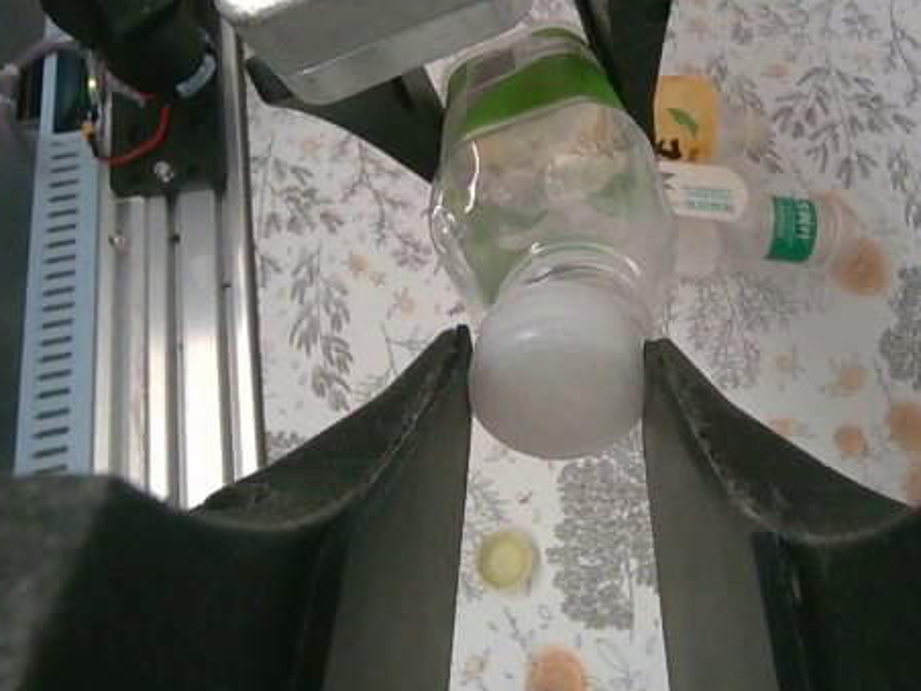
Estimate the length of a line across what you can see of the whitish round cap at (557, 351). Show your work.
True size ≈ 3.3 cm
Opposite edges: (554, 459), (559, 282)
Apparent size = sqrt((559 - 554)^2 + (459 - 282)^2) = 177 px
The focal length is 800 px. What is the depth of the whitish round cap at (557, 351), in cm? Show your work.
Distance from the camera = focal length * true size / apparent size = 800 * 3.3 / 177 = 14.9 cm
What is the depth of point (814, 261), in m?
0.499
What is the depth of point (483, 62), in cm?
22.8
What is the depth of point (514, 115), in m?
0.193
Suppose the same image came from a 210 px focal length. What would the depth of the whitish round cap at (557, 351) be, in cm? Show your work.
Distance from the camera = focal length * true size / apparent size = 210 * 3.3 / 177 = 3.9 cm
